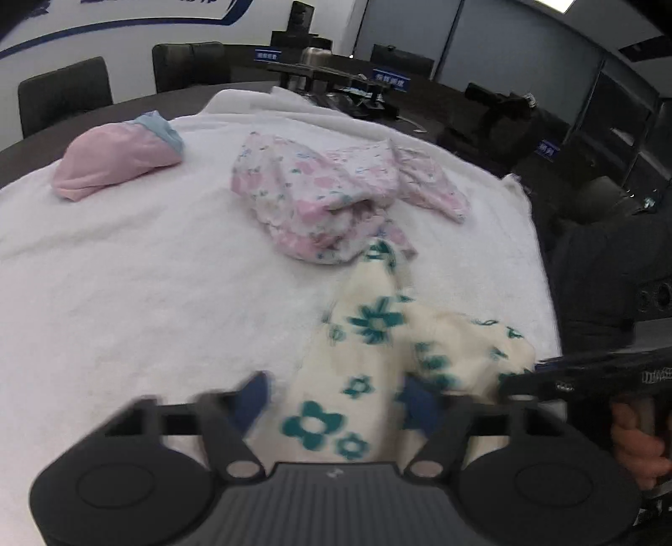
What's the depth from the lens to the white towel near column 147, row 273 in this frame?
About 200 millimetres from the camera.
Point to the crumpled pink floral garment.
column 327, row 201
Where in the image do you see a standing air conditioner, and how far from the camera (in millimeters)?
I can't find the standing air conditioner in this picture.
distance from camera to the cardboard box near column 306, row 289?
I don't see any cardboard box in this image.
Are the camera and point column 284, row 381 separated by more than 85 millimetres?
yes
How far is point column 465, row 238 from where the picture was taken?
Maybe 352 millimetres.
